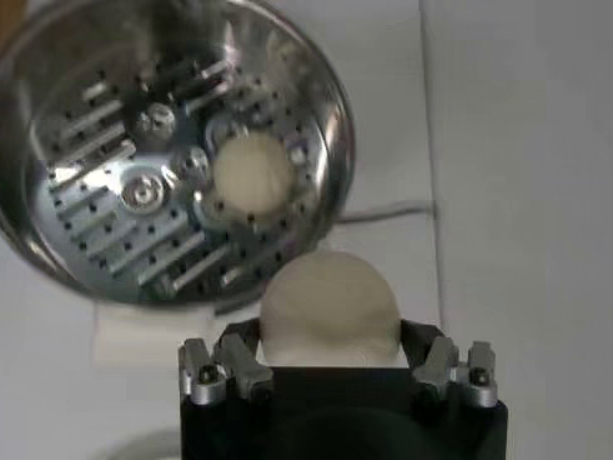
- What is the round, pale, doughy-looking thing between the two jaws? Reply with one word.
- Bun
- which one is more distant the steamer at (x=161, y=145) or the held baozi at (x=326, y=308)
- the steamer
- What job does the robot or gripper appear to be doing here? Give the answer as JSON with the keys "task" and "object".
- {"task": "moving buns into or out of a perforated metal pan", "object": "bun"}
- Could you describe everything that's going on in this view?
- A black gripper with grey metal fittings holds a round, pale bun near the bottom of the view. Beside it, a shiny metal pan with slots and small holes has another pale bun in it. Both are over a white surface, and the picture is a bit blurry.
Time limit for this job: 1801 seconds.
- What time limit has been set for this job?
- The time limit is 1801 seconds.
